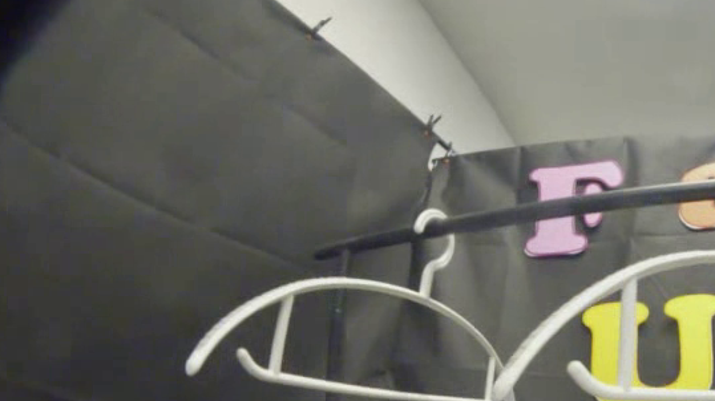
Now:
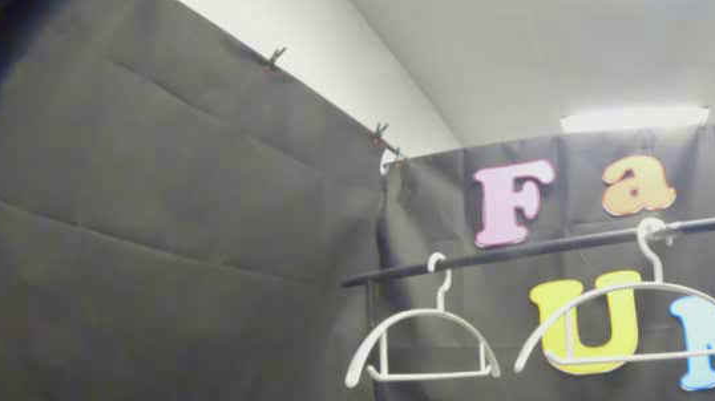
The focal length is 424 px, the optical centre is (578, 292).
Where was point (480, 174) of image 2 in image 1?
[537, 174]
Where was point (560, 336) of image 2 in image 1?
[612, 368]
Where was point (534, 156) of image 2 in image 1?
[601, 156]
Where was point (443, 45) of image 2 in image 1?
[513, 54]
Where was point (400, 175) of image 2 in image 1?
[448, 172]
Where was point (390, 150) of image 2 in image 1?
[440, 145]
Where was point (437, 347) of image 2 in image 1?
[460, 367]
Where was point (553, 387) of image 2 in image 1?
out of view
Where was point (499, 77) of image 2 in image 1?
[571, 92]
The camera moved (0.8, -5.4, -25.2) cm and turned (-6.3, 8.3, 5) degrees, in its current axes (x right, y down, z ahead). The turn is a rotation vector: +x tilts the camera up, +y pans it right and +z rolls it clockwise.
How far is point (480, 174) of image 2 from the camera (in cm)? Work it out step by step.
Match in image 1: (537, 174)
Lens distortion: too large to triangulate
Depth by eye ≈ 144.2 cm
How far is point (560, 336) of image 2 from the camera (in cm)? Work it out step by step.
Match in image 1: (612, 368)
Lens distortion: too large to triangulate
Depth by eye ≈ 114.2 cm
